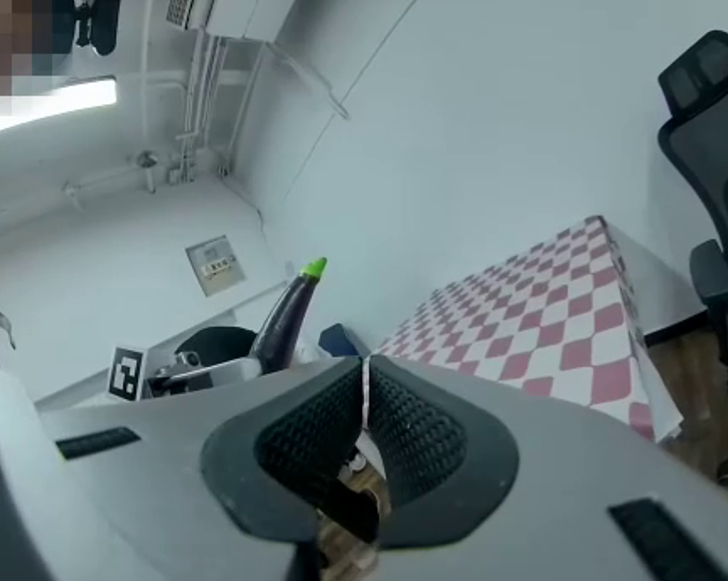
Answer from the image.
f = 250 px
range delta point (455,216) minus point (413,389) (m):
1.203
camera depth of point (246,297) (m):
2.532
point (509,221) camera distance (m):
1.110
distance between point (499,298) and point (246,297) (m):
2.367
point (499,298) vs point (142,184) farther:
point (142,184)
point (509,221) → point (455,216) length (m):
0.290
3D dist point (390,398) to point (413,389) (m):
0.015
